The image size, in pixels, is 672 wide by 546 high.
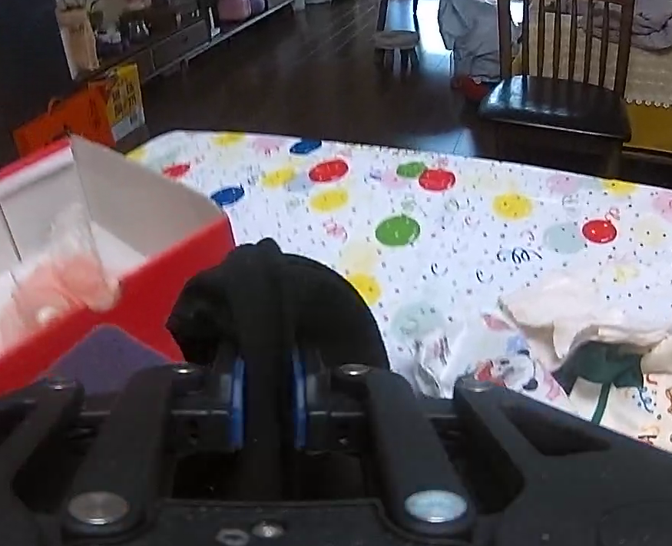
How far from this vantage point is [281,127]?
8.326ft

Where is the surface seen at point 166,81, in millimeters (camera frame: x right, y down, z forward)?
(-987, -1116, 3132)

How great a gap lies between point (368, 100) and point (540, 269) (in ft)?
7.824

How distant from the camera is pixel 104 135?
95.74 inches

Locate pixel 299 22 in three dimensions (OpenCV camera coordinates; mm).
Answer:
(-245, -1867, 4014)

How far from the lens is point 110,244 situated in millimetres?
563

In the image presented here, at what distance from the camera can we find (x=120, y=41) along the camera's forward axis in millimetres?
2696

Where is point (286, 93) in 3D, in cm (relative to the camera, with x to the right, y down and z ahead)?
(-24.9, -93.5, 289.0)

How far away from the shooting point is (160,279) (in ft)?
1.198

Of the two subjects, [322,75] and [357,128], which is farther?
[322,75]

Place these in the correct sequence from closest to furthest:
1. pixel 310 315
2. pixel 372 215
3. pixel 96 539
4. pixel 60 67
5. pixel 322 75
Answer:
pixel 96 539
pixel 310 315
pixel 372 215
pixel 60 67
pixel 322 75

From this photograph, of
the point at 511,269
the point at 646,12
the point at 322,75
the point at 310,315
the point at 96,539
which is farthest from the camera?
the point at 322,75

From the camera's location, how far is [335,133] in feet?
8.044

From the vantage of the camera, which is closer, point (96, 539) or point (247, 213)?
point (96, 539)

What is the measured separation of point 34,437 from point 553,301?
425 mm

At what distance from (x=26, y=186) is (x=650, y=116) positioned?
1.802 m

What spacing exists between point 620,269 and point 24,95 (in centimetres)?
235.8

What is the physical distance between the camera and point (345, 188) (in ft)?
2.025

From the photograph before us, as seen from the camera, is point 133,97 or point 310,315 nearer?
point 310,315

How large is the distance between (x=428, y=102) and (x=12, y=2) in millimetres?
1936

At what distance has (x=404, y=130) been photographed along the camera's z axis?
2.427 m

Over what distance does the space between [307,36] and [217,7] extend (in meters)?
0.656

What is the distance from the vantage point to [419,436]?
0.077m
